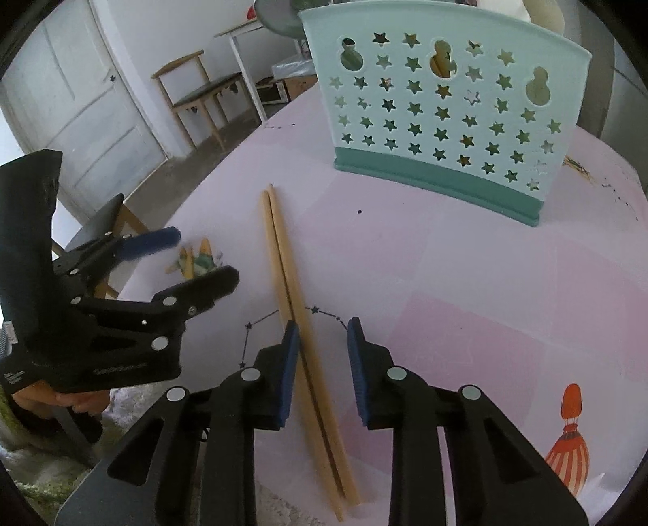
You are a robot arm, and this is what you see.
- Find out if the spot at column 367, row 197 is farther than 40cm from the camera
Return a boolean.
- false
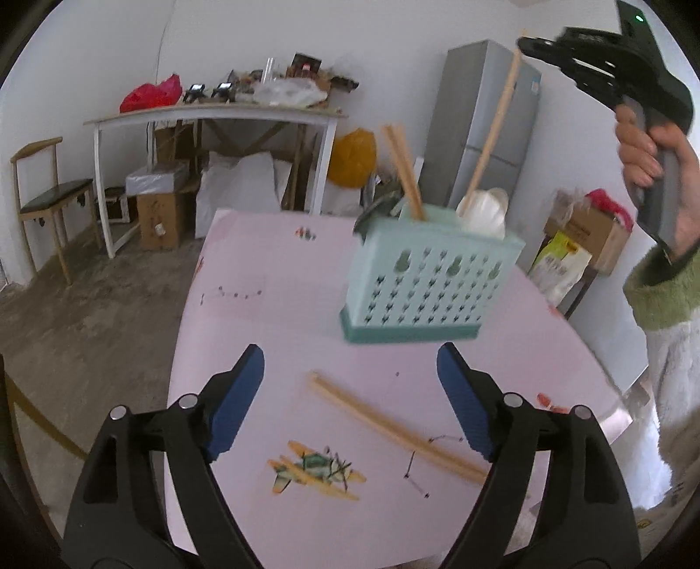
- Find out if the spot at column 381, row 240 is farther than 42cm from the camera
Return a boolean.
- false
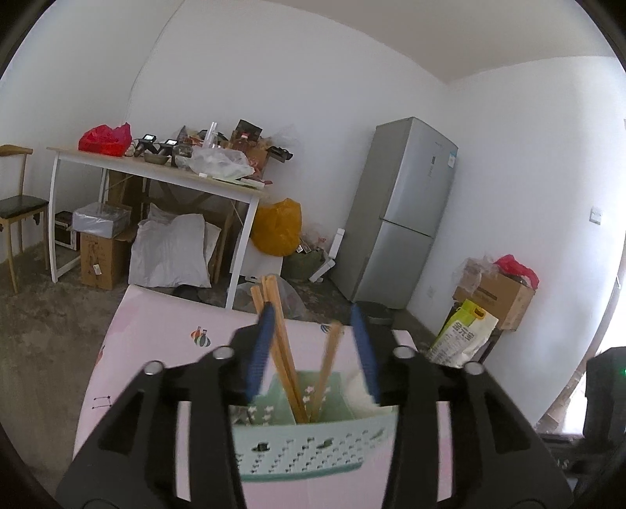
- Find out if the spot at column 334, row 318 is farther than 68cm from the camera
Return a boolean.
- true
